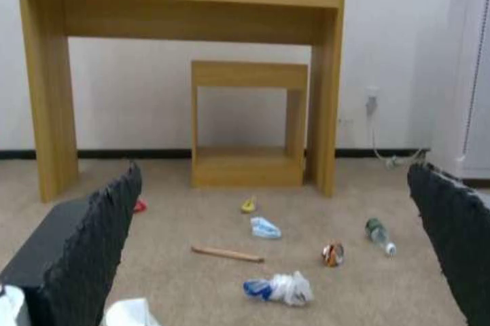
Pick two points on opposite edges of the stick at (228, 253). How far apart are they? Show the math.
Actual span: about 26.3 cm
Opposite edges: (191, 248), (264, 259)
Span in the image = sqrt((264 - 191)^2 + (259 - 248)^2) = 74 px
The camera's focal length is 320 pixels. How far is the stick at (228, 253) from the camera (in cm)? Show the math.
Distance = focal length * actual span / span in the image = 320 * 26.3 / 74 = 113.7 cm
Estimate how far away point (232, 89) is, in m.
2.096
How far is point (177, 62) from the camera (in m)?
2.030
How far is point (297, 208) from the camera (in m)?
1.499
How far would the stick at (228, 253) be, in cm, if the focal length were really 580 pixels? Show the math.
Distance = focal length * actual span / span in the image = 580 * 26.3 / 74 = 206.1 cm
